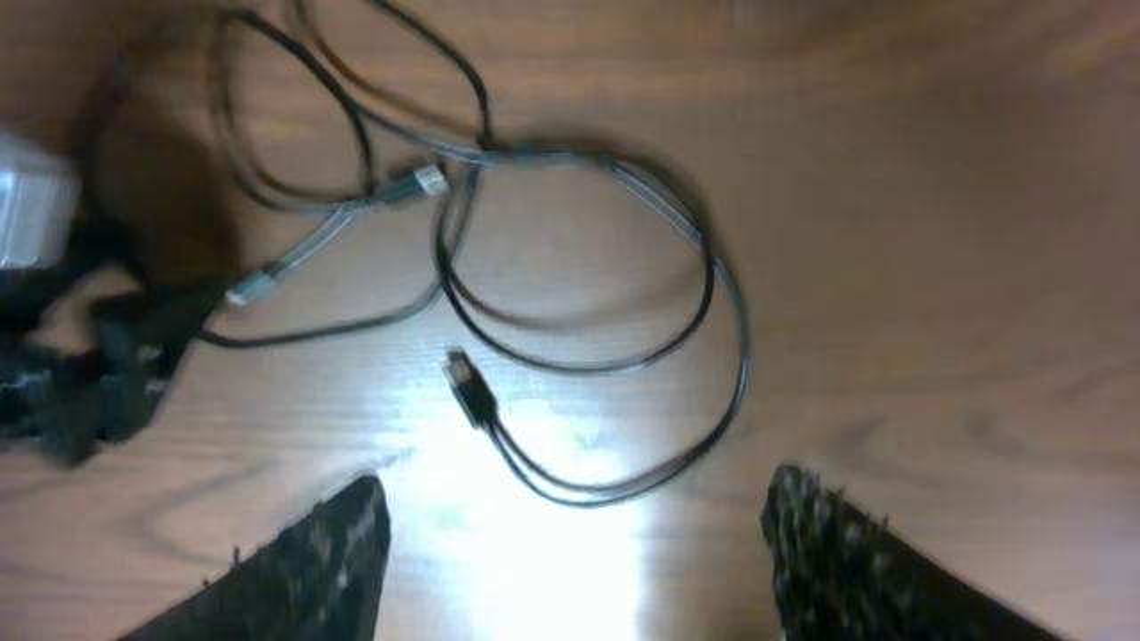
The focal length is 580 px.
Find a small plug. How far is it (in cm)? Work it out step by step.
Pixel: (469, 385)
Opposite edges: (449, 353), (491, 424)
Apparent size = √((491 − 449)² + (424 − 353)²) = 82 px
Physical size ≈ 4.7 cm
Depth = focal length × physical size / apparent size = 580 × 4.7 / 82 = 33.2 cm
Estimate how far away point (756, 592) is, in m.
0.36
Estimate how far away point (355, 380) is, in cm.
32.4
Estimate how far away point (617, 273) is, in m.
0.31
